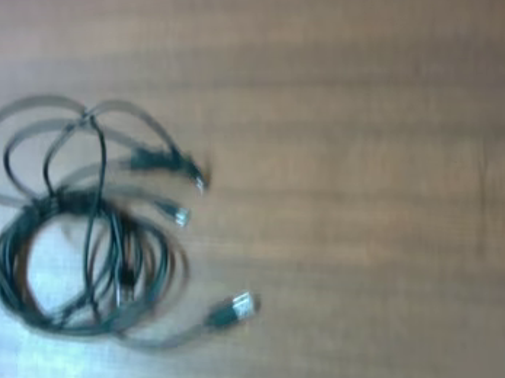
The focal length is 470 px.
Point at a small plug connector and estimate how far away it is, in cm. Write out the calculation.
Position in the image: (230, 311)
Opposite edges: (205, 325), (257, 299)
Span in pixels = sqrt((257 - 205)^2 + (325 - 299)^2) = 58 px
True span: about 3.9 cm
Distance from the camera = focal length * true span / span in pixels = 470 * 3.9 / 58 = 31.6 cm
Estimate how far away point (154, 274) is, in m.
0.34
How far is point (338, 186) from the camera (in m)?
0.35
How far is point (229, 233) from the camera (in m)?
0.35
